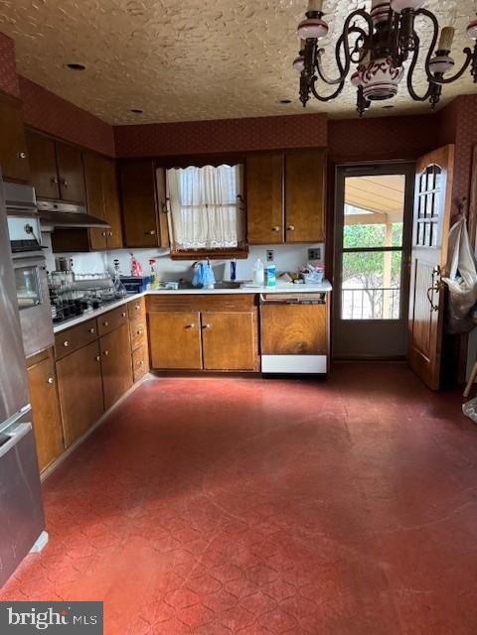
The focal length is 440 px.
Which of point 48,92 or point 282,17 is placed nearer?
point 282,17

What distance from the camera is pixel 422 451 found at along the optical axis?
285cm

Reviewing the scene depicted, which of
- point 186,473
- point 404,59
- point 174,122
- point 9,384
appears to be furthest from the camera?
point 174,122

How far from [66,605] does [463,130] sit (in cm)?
405

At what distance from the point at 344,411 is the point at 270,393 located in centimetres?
71

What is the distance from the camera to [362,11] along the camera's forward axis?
1538 mm

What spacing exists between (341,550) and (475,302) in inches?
94.8

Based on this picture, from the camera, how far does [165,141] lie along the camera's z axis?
423 centimetres

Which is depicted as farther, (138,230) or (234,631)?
(138,230)

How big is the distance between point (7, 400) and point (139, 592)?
38.8 inches

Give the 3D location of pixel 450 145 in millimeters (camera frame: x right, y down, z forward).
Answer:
(1636, -1329, 3393)

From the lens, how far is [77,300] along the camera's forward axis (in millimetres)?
3377

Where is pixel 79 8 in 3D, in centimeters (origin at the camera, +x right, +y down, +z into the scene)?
(-74, -144, 205)

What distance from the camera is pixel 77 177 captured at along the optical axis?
357 cm

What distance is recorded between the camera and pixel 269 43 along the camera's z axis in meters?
2.48

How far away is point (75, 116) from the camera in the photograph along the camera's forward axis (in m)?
3.57

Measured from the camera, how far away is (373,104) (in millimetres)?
3736

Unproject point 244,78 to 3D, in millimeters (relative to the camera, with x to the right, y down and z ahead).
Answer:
(45, -1657, 3051)

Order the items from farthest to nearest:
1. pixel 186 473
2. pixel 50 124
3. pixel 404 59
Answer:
pixel 50 124 → pixel 186 473 → pixel 404 59

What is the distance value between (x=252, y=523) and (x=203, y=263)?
2.85 metres

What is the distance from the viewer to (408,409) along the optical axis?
11.5 feet

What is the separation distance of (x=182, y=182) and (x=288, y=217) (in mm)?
1161
